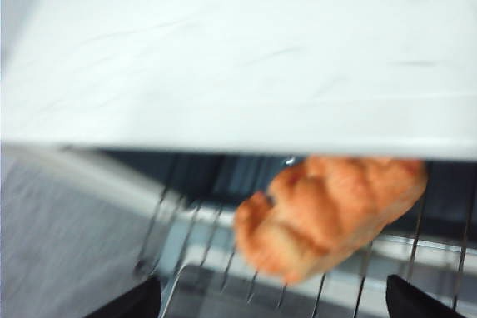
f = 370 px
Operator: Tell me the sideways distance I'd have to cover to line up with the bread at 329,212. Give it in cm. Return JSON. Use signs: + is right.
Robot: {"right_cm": 2.6}
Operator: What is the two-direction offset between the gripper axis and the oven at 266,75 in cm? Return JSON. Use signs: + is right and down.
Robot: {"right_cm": -0.3, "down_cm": -6.6}
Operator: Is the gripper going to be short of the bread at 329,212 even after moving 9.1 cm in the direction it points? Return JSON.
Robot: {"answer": false}
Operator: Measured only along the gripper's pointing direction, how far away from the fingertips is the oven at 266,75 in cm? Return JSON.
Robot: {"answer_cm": 1.4}
